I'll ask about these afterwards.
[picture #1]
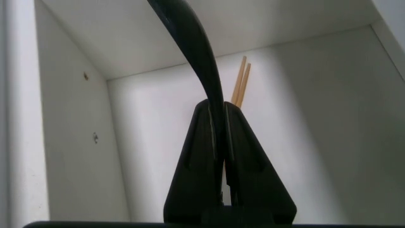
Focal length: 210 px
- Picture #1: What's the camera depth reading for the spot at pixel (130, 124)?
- Around 26.0 cm.
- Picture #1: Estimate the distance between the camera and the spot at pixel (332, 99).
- Around 27.7 cm.
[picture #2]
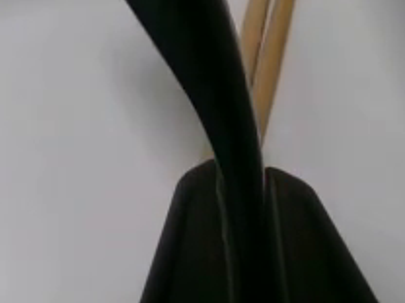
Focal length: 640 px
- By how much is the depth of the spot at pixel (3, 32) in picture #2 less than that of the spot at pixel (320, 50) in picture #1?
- 9.5 cm.
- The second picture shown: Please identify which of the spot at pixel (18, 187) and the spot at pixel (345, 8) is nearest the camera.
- The spot at pixel (18, 187).
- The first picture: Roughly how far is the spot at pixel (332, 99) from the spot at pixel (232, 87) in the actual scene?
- Around 13.6 cm.
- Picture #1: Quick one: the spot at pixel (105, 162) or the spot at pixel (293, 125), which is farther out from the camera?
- The spot at pixel (293, 125).
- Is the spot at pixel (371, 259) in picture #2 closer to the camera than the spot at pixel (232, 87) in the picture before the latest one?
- Yes.
